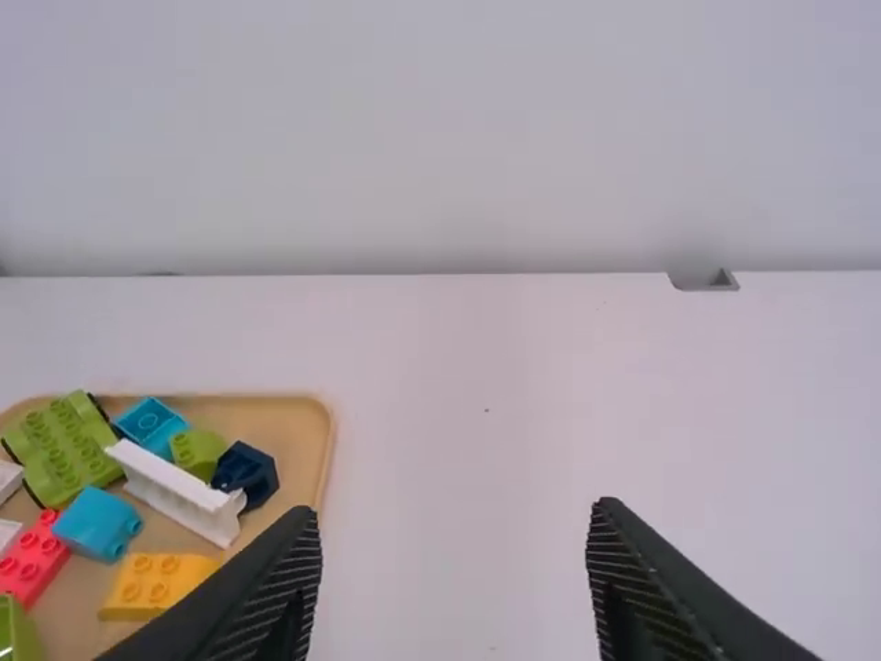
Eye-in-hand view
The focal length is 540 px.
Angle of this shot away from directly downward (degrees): 47
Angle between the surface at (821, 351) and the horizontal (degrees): 0
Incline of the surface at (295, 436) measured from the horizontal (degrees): 2
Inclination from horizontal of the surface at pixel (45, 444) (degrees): 1
